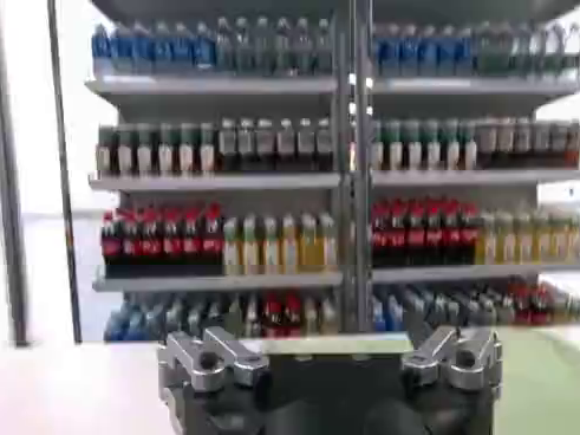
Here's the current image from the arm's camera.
Note to self: check how much farther the spot at (19, 90) is from the camera than the spot at (377, 32). Measure in meters. approx. 0.43m
What distance separates the spot at (442, 97) from the spot at (19, 90), in meters? approx. 1.98m
distance from camera to the spot at (520, 358), in meters? approx. 0.61m
What's the camera's distance to the spot at (70, 110), in meters? approx. 1.86m
